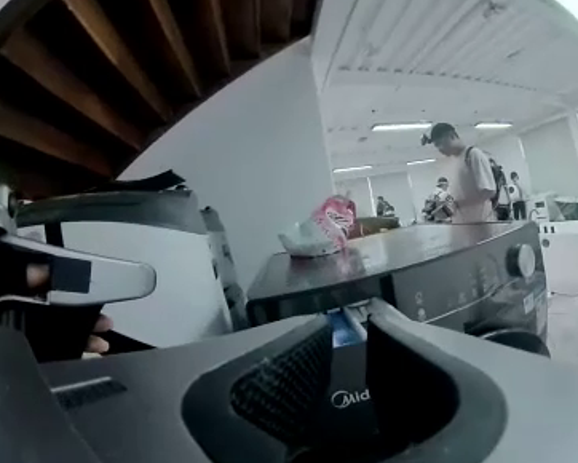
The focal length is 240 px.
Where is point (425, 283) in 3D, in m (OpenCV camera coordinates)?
(0.197, 0.083, 0.321)

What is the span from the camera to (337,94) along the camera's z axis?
292.3cm

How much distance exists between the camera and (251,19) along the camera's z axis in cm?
126.7

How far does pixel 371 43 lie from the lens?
193.4 centimetres

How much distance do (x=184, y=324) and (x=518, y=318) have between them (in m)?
0.685

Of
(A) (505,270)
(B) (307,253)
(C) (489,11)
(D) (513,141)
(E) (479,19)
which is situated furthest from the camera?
(D) (513,141)

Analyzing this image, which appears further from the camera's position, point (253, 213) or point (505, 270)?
point (253, 213)

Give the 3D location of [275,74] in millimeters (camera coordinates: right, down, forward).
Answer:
(-166, -1296, 1791)

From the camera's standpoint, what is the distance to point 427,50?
1.962 m

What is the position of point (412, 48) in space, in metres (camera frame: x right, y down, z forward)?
(1.294, -2.031, 1.971)

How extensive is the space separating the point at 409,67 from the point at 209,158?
2.622 metres

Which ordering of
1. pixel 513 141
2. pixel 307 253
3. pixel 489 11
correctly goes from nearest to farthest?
pixel 307 253, pixel 489 11, pixel 513 141

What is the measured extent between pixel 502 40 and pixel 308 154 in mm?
2741

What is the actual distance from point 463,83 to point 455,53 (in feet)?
2.855

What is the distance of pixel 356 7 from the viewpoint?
1.244m

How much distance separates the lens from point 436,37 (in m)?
1.733

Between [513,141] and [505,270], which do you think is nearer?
[505,270]

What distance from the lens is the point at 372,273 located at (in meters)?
0.311

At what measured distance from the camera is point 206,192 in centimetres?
181.1

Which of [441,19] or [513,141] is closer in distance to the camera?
[441,19]

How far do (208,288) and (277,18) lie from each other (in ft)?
6.093

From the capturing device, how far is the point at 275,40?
5.435 ft

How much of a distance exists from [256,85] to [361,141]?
3091mm
